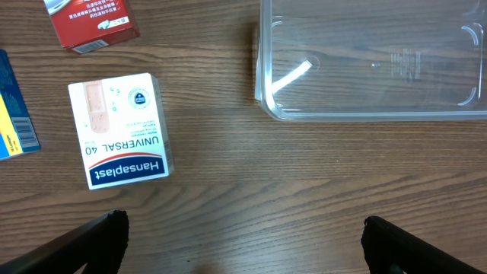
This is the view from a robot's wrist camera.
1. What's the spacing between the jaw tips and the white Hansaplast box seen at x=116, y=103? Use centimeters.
20.7 cm.
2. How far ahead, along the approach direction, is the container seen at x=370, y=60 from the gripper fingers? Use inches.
9.7 in.
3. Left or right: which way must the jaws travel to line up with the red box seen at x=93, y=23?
Left.
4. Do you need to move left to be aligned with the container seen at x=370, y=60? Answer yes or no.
No.
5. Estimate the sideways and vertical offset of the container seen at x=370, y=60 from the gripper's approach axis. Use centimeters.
15.7 cm to the right, then 2.4 cm up.
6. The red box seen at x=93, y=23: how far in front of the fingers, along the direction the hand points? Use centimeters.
19.7 cm.
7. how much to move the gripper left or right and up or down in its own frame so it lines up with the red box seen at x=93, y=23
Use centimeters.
14.9 cm to the left, then 6.7 cm up.
